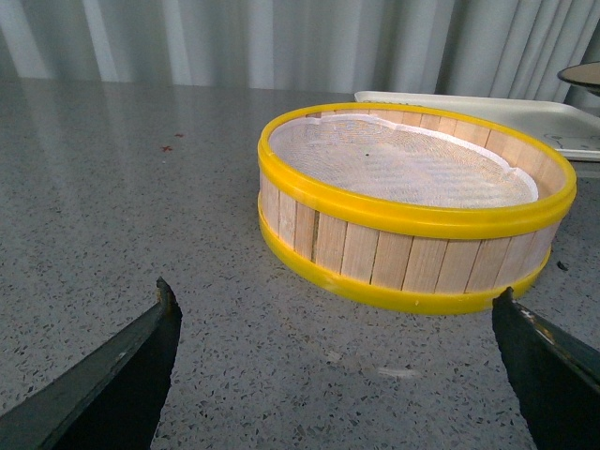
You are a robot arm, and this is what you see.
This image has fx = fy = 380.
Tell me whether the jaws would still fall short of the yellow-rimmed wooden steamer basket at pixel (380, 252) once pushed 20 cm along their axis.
No
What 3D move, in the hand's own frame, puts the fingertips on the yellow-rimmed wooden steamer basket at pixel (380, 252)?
Right by 3.3 cm, then down by 3.8 cm, then forward by 8.5 cm
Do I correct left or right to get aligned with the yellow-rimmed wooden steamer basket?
right
